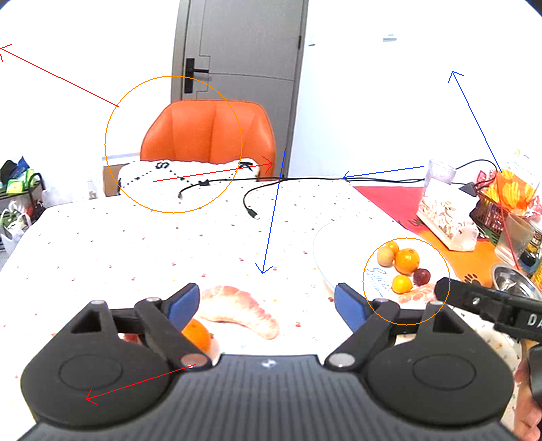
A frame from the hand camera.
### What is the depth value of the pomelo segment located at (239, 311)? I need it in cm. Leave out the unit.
23.7

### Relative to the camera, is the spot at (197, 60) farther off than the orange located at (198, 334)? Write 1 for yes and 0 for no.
1

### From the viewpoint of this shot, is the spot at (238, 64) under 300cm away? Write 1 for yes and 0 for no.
1

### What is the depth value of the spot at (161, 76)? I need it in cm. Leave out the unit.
127.3

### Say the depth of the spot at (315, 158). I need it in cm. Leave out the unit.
157.1

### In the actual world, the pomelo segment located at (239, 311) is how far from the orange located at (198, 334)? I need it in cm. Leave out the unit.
5.5

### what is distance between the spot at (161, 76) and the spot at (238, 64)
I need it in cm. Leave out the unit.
50.8

